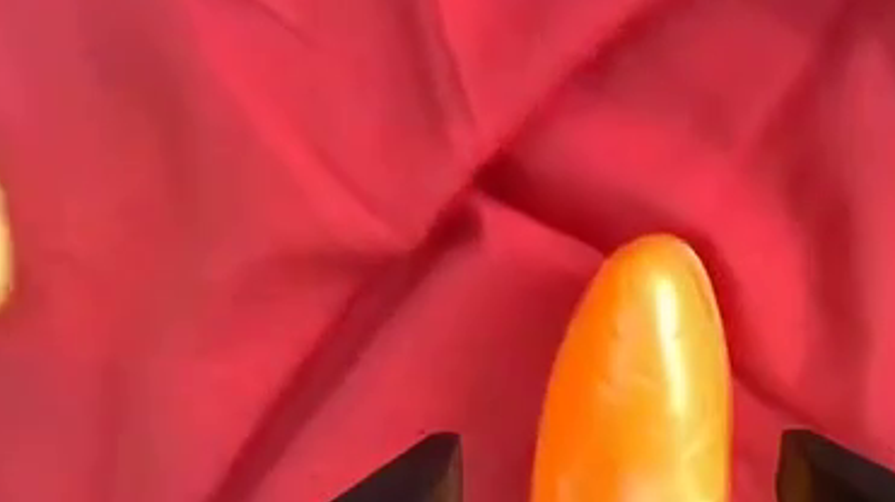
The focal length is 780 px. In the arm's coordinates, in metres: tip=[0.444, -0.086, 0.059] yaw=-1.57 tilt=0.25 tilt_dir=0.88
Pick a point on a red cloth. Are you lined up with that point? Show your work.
Red cloth: pixel (334, 107)
Where the gripper would land: (647, 403)
Gap right in the image ≈ -0.062 m
Gap up in the image ≈ 0.052 m
Image right, in the arm's axes = (cos(yaw), sin(yaw)) = (cos(-1.57), sin(-1.57)) = (0.001, -1.000)
Image up, in the arm's axes = (-sin(yaw), cos(yaw)) = (1.000, 0.001)
Move = gap right × image right + gap up × image up = -0.062 × (0.001, -1.000) + 0.052 × (1.000, 0.001) = (0.052, 0.062) m
Goal = tip + move = (0.444, -0.086) + (0.052, 0.062) = (0.496, -0.024) m
Distance to move = √(0.052² + 0.062²) = 0.081 m
Lined up (within 0.02 m)? 0.081 ≥ 0.02, so no
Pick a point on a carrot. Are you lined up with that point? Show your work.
Carrot: pixel (628, 488)
Where the gripper would land: (647, 403)
Gap right in the image ≈ -0.002 m
Gap up in the image ≈ -0.015 m
Image right, in the arm's axes = (cos(yaw), sin(yaw)) = (cos(-1.57), sin(-1.57)) = (0.001, -1.000)
Image up, in the arm's axes = (-sin(yaw), cos(yaw)) = (1.000, 0.001)
Move = gap right × image right + gap up × image up = -0.002 × (0.001, -1.000) + (-0.015) × (1.000, 0.001) = (-0.015, 0.002) m
Goal = tip + move = (0.444, -0.086) + (-0.015, 0.002) = (0.429, -0.084) m
Distance to move = √((-0.015)² + 0.002²) = 0.015 m
Lined up (within 0.02 m)? 0.015 < 0.02, so yes
